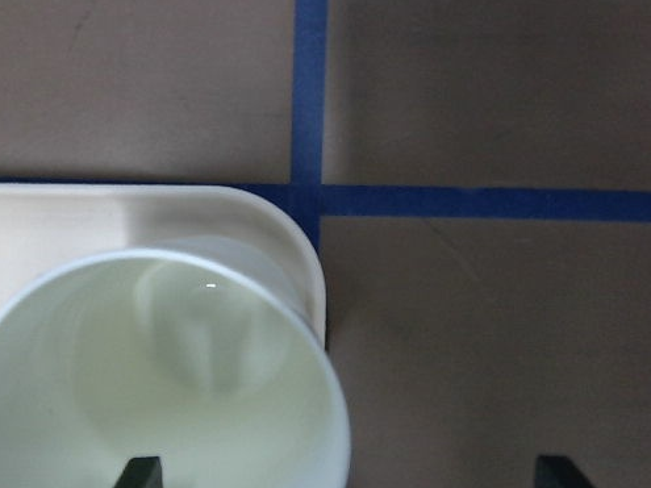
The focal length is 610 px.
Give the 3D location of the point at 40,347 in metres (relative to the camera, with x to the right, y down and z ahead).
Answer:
(-0.067, 0.024, 0.140)

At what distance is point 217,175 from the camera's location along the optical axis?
194mm

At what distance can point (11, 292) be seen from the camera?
0.196 meters

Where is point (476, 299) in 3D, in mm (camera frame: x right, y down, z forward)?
(50, 18, 205)

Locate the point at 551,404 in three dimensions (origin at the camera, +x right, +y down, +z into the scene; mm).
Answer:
(78, 55, 212)

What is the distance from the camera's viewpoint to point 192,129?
0.191m

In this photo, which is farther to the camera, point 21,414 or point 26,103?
point 26,103

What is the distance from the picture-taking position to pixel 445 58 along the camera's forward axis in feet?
0.625

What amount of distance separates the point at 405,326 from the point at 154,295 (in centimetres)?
8.4

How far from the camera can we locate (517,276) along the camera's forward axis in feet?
0.668

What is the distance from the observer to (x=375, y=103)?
19.2cm

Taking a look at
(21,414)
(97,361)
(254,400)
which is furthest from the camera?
(254,400)

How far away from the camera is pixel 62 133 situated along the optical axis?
7.46 inches

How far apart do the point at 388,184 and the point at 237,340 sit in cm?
7.1

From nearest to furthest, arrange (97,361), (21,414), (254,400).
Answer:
1. (21,414)
2. (97,361)
3. (254,400)

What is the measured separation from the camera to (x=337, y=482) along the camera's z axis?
0.129 meters

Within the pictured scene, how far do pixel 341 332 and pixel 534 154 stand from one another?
0.278 feet

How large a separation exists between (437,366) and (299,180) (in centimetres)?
7.8

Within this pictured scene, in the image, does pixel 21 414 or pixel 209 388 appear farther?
pixel 209 388

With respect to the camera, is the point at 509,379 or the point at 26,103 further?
the point at 509,379

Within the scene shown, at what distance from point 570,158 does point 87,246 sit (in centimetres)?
15.7

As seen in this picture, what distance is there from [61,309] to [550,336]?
0.154m

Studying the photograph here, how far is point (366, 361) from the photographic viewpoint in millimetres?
207
